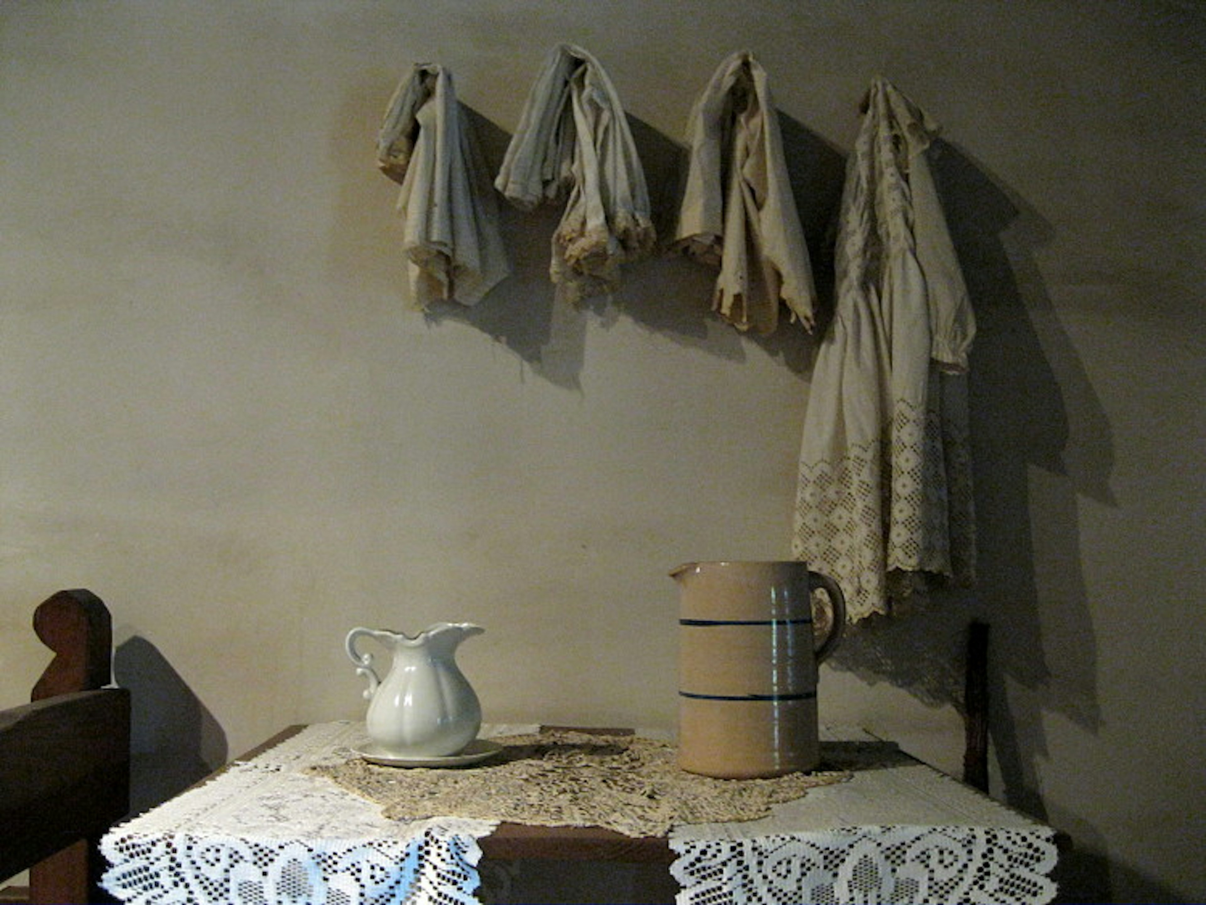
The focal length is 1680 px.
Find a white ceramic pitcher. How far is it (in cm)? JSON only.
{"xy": [419, 692], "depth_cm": 167.4}
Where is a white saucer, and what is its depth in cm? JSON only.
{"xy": [444, 761], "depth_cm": 167.0}
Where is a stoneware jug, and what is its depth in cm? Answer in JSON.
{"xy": [750, 666], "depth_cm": 163.4}
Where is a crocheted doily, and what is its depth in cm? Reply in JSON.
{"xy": [574, 787], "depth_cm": 159.5}
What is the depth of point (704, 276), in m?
2.125
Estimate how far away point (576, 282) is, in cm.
206.7
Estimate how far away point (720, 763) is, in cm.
162.9
